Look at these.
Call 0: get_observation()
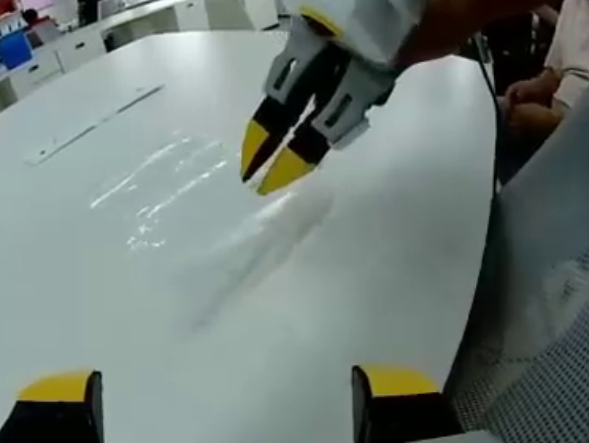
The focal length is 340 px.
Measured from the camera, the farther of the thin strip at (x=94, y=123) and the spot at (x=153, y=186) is the thin strip at (x=94, y=123).
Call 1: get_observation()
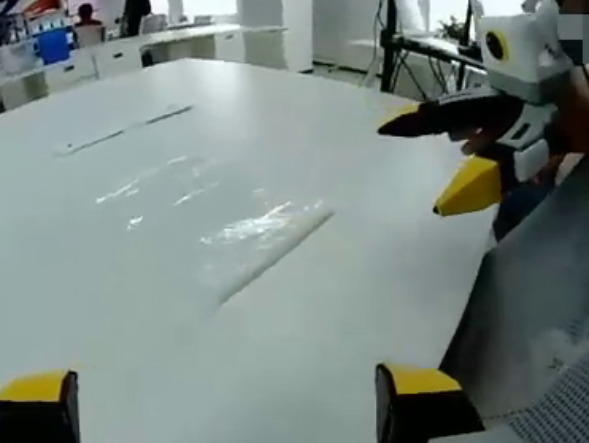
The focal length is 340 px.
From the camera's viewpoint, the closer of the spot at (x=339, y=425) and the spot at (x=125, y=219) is the spot at (x=339, y=425).
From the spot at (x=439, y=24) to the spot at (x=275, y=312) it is 4.79 metres.
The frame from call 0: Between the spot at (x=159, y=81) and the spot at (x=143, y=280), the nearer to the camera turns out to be the spot at (x=143, y=280).
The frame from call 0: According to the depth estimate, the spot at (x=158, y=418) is 0.17 metres from the camera.
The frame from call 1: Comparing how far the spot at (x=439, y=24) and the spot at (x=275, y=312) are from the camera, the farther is the spot at (x=439, y=24).
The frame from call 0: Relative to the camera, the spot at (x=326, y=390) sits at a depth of 0.18 metres.
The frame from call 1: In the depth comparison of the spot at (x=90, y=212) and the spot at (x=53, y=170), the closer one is the spot at (x=90, y=212).
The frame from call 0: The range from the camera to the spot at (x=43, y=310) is 0.22 metres.
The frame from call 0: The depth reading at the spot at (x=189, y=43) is 0.88 metres.
